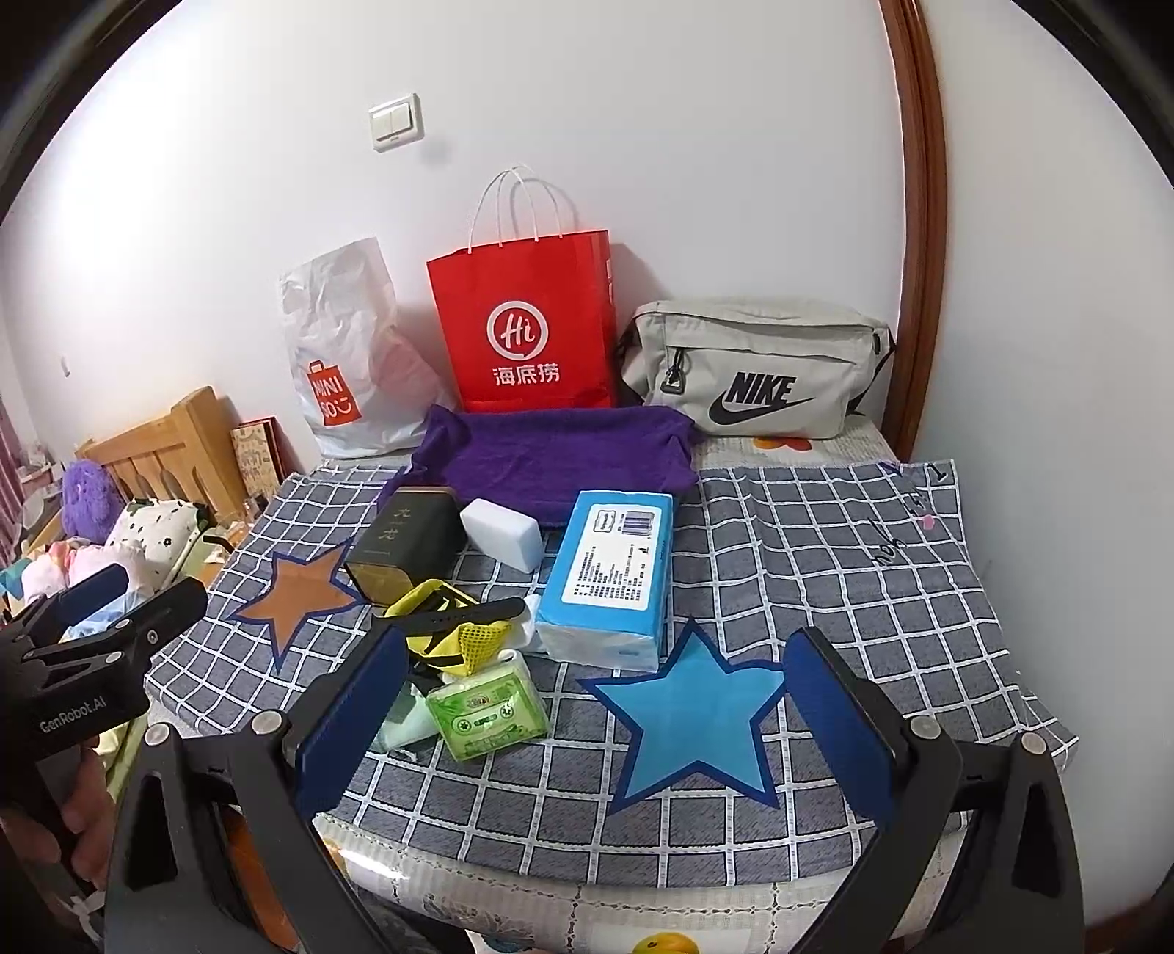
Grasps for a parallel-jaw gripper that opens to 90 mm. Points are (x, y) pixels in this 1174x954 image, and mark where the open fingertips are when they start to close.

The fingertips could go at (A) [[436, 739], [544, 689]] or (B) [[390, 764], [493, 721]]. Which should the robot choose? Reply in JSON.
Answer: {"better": "A", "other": "finger_hits_object"}

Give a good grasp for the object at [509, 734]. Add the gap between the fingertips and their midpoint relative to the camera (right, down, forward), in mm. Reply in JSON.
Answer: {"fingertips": [[433, 723], [550, 702]], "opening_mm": 90, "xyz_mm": [-76, 154, 292]}

